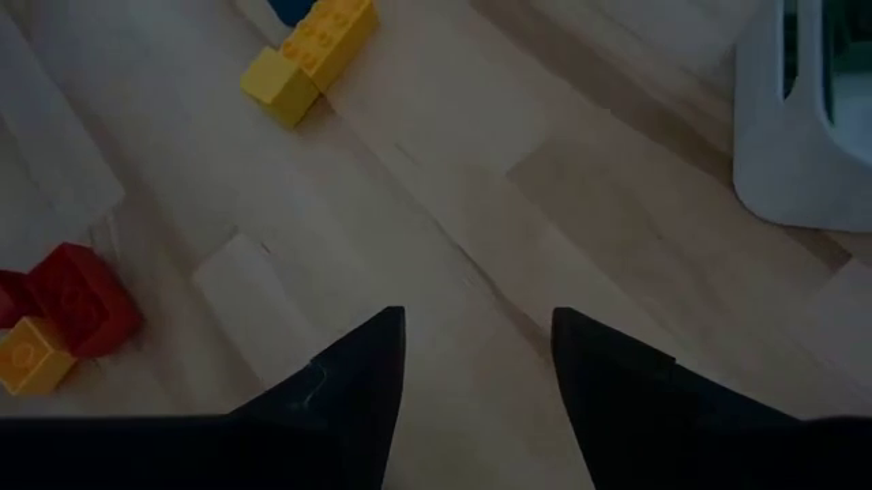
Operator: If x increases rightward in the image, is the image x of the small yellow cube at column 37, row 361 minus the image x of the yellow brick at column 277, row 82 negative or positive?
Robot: negative
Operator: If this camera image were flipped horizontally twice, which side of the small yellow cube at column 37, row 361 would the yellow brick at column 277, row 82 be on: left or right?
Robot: right
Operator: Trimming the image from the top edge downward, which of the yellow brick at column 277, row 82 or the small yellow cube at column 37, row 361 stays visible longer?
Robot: the small yellow cube
